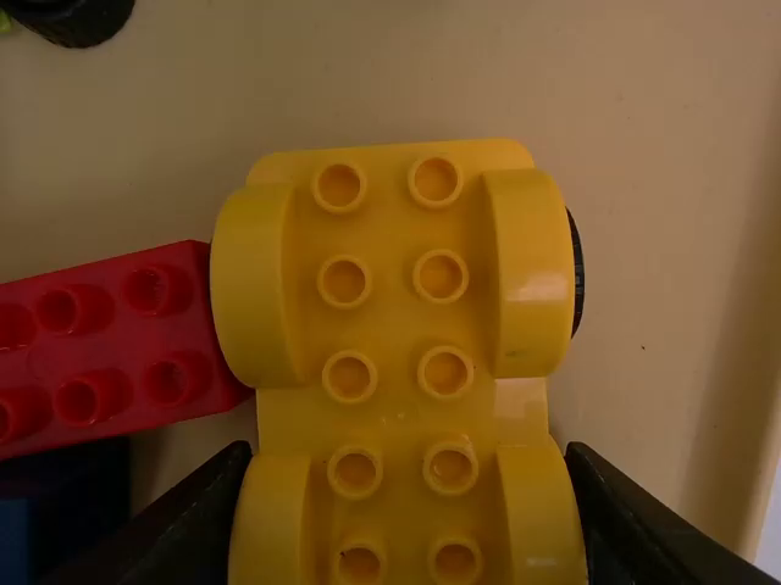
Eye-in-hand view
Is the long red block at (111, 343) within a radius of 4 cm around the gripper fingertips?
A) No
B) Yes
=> A
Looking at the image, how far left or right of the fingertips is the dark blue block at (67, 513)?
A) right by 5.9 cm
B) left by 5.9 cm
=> B
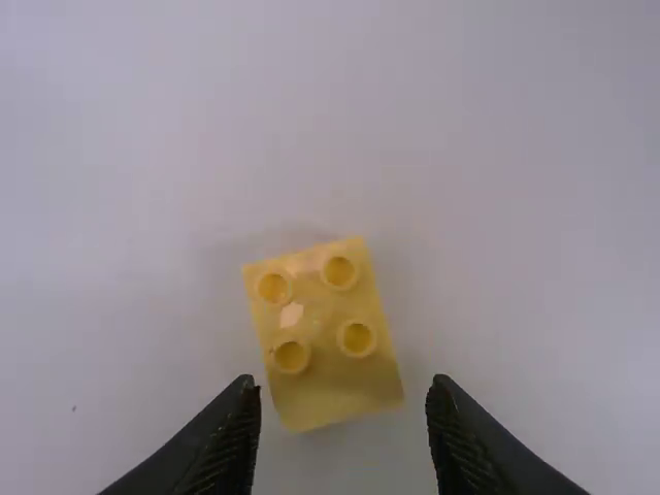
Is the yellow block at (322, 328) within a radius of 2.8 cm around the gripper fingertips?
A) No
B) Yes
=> B
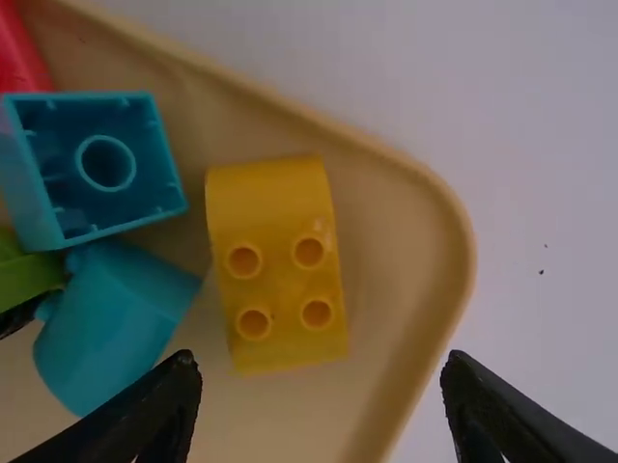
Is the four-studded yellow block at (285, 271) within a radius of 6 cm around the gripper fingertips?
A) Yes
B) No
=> A
